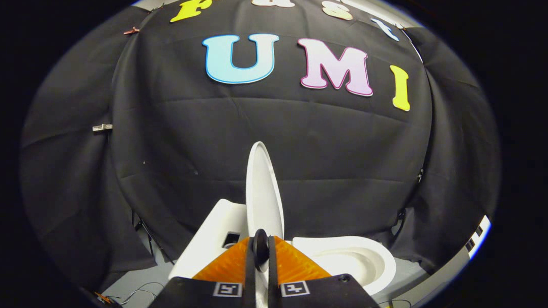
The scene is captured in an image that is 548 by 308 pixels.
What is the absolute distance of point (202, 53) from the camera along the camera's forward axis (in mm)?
572

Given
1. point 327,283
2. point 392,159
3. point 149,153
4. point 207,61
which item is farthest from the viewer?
point 392,159

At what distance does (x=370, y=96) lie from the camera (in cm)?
67.9

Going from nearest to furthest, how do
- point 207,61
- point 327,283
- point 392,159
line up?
1. point 327,283
2. point 207,61
3. point 392,159

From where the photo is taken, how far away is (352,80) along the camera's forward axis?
65.4 centimetres

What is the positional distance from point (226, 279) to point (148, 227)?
44.83 inches

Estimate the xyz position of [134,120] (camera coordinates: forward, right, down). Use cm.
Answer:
(59.2, -67.7, -21.9)

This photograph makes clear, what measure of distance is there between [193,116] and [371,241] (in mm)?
969

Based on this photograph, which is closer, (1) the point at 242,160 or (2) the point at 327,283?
(2) the point at 327,283

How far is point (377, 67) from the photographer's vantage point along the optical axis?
634 millimetres

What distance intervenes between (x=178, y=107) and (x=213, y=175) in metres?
0.39

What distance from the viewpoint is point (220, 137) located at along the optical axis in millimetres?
675

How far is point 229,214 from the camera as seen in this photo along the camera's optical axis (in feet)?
1.44

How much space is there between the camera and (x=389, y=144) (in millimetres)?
749

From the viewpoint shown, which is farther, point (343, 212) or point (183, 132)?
point (343, 212)

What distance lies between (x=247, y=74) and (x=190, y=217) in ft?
2.85

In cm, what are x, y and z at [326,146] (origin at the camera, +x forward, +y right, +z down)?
(72.6, 23.8, -4.2)

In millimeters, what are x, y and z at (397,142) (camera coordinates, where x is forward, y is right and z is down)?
(749, 691, -96)

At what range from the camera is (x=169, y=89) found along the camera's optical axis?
0.59m

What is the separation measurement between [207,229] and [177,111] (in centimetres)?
57.9

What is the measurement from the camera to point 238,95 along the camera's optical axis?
0.64m

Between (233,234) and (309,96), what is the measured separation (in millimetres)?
652

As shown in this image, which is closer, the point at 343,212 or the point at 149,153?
the point at 149,153
